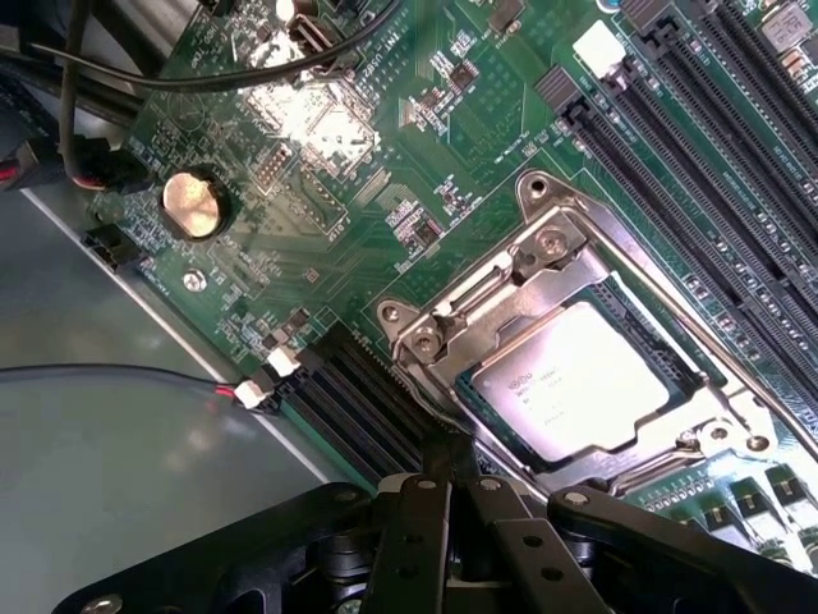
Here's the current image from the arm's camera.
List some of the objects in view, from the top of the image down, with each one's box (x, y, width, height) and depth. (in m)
1. black cable: [28, 0, 373, 93], 0.113 m
2. green motherboard: [92, 0, 726, 524], 0.138 m
3. black cable: [59, 0, 33, 187], 0.126 m
4. black memory slot: [700, 0, 118, 180], 0.102 m
5. black memory slot: [657, 42, 161, 222], 0.107 m
6. black cable: [0, 58, 137, 70], 0.158 m
7. black memory slot: [615, 77, 203, 258], 0.119 m
8. black memory slot: [574, 115, 244, 294], 0.117 m
9. silver screw: [536, 228, 31, 30], 0.129 m
10. silver screw: [183, 269, 24, 24], 0.171 m
11. metal CPU socket: [472, 302, 198, 161], 0.141 m
12. silver screw: [382, 306, 18, 16], 0.157 m
13. black cable: [0, 363, 235, 30], 0.143 m
14. silver screw: [564, 492, 25, 15], 0.103 m

